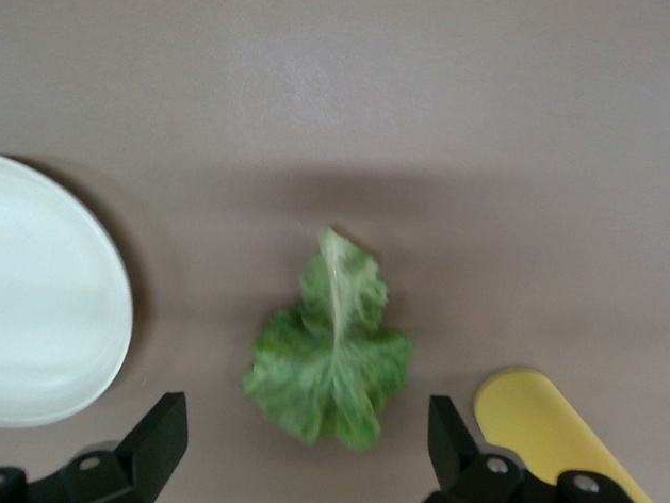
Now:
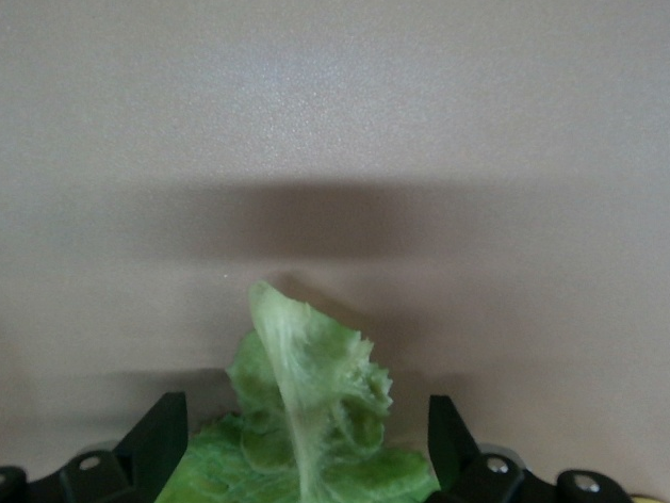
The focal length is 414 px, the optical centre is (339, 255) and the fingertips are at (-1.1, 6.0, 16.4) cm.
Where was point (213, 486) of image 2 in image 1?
[283, 340]
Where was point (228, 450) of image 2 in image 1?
[292, 323]
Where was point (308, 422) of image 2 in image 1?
[342, 303]
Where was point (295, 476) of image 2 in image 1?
[331, 335]
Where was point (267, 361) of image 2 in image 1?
[323, 269]
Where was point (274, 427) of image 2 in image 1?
[321, 309]
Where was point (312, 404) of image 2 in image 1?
[345, 293]
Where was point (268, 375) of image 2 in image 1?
[321, 278]
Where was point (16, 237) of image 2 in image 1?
[184, 193]
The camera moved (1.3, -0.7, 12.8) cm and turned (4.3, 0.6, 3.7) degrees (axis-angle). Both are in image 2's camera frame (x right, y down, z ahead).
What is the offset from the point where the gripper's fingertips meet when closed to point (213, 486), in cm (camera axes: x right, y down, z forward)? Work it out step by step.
Same point in image 1: (283, 340)
Lens distortion: small
With the camera's turn undone = (283, 340) rotated by (-4.3, -0.6, -3.7) degrees = (284, 377)
Disparity in y = 377 - 486 = -109 px
Pixels from centre = 377 - 255 = 122 px
Depth = (focal length * move down - pixels from centre * move ahead) / disparity = (414 * (-0.7) - 122 * 12.8) / (-109) = (-289.8 - 1561.6) / (-109) = -1851.4 / (-109) = 17.0 cm
Right of the camera = (x - centre x) * depth / focal length = (213 - 339) * 17.0 / 414 = -5.2 cm
Down from the camera = (y - centre y) * depth / focal length = (486 - 255) * 17.0 / 414 = 9.5 cm
Offset = (right, down, depth) - fingertips = (-5.2, 9.5, 17.0) - (-1.1, 6.0, 16.4) = (-4.1, 3.5, 0.6) cm
Between the fingers? no
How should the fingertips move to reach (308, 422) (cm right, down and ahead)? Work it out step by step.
Same point in image 1: (342, 303)
Lens distortion: small
With the camera's turn undone = (342, 303) rotated by (-4.3, -0.6, -3.7) degrees = (342, 335)
Disparity in y = 335 - 422 = -87 px
Pixels from centre = 335 - 255 = 80 px
Depth = (focal length * move down - pixels from centre * move ahead) / disparity = (414 * (-0.7) - 80 * 12.8) / (-87) = (-289.8 - 1024) / (-87) = -1313.8 / (-87) = 15.1 cm
Right of the camera = (x - centre x) * depth / focal length = (308 - 339) * 15.1 / 414 = -1.1 cm
Down from the camera = (y - centre y) * depth / focal length = (422 - 255) * 15.1 / 414 = 6.1 cm
Offset = (right, down, depth) - fingertips = (-1.1, 6.1, 15.1) - (-1.1, 6.0, 16.4) = (0.0, 0.1, -1.3) cm
Between the fingers? yes
